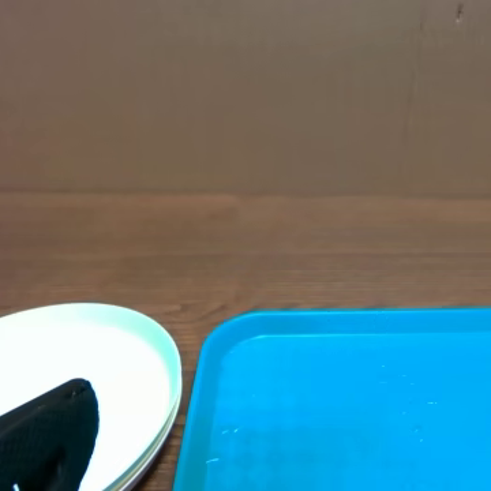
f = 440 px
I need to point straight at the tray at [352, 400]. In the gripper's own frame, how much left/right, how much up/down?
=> 1.1 inches to the right, 6.1 inches down
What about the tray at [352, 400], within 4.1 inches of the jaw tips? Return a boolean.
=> false
